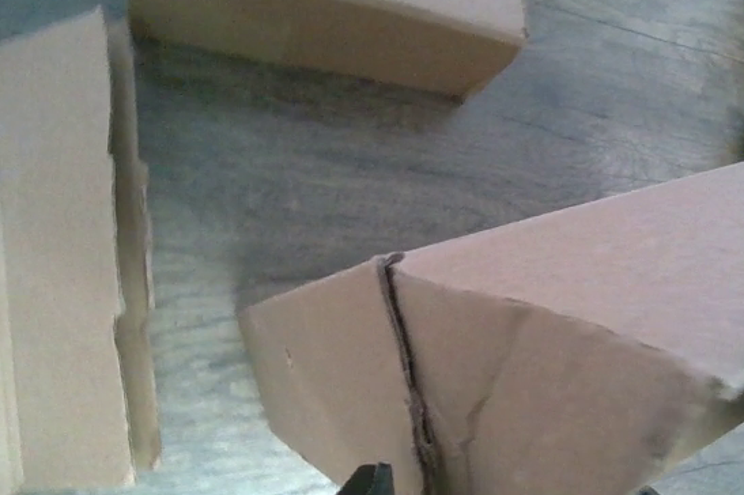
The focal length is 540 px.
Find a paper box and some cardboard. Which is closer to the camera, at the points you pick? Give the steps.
Paper box: pixel (419, 29), depth ≈ 25.4 cm
Cardboard: pixel (76, 416), depth ≈ 18.9 cm
Comparison: 18.9 < 25.4
Closer to the camera: cardboard
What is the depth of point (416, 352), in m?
0.092
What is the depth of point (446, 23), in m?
0.253
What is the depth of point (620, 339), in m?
0.053
